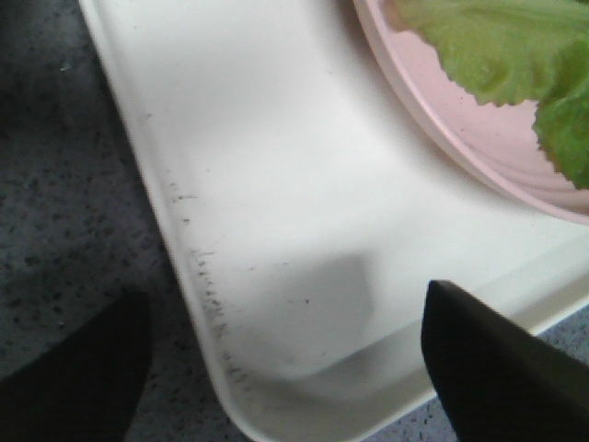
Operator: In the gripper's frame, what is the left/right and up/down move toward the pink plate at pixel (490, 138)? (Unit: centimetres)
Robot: The gripper should go 7.1 centimetres to the right and 3.4 centimetres up.
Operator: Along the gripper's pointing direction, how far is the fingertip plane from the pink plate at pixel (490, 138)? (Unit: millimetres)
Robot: I'd say 52 millimetres.
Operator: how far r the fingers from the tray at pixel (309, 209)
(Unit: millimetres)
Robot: Something like 35 millimetres.
